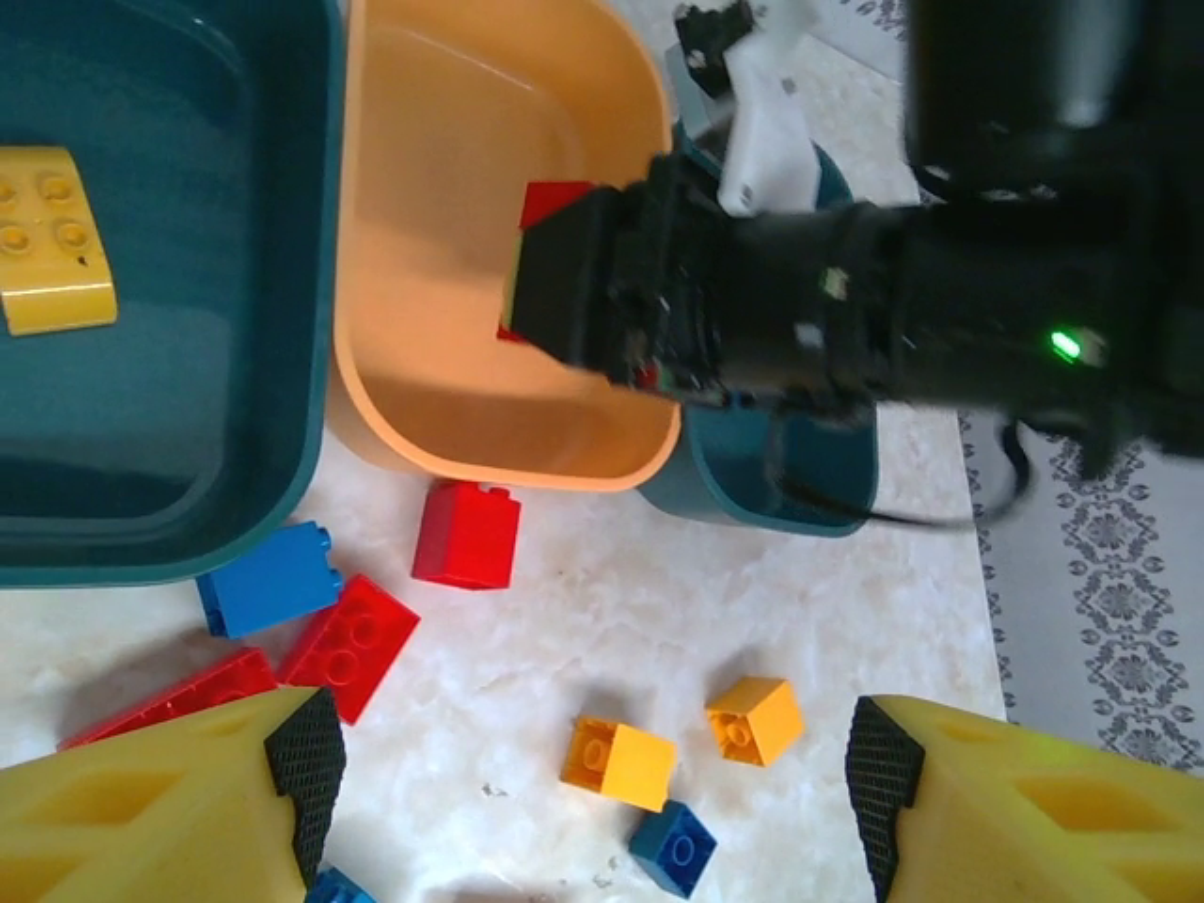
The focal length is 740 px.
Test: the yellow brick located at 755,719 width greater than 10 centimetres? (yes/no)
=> no
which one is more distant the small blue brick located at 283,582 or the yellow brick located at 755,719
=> The yellow brick is further away.
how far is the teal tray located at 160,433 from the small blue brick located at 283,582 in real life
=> Approximately 73 millimetres.
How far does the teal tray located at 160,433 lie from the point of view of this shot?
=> Estimated at 269 millimetres.
